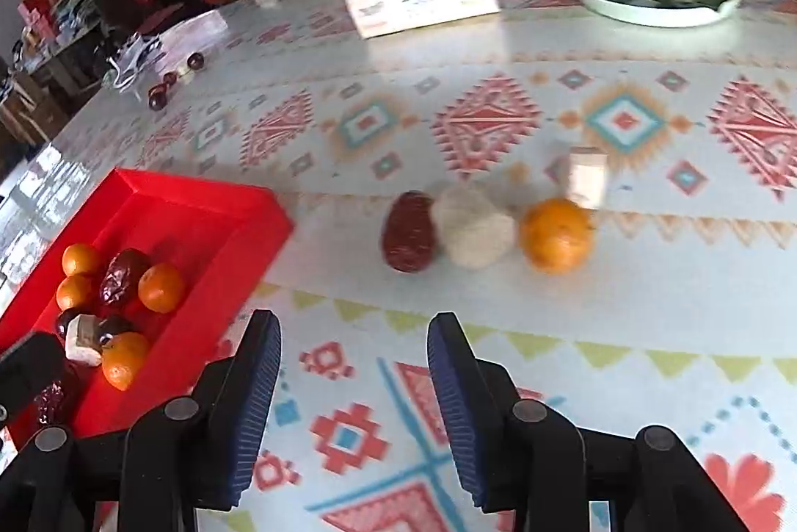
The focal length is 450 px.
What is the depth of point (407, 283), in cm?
22.3
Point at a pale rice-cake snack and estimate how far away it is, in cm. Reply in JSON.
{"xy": [475, 227], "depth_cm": 19.3}
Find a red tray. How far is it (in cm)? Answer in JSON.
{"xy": [211, 206], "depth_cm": 32.9}
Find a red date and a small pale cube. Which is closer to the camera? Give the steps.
Red date: pixel (409, 232), depth ≈ 21.3 cm
Small pale cube: pixel (587, 173), depth ≈ 18.6 cm
Depths: 18.6 < 21.3
Answer: small pale cube
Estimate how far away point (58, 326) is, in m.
0.282
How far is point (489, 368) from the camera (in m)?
0.091
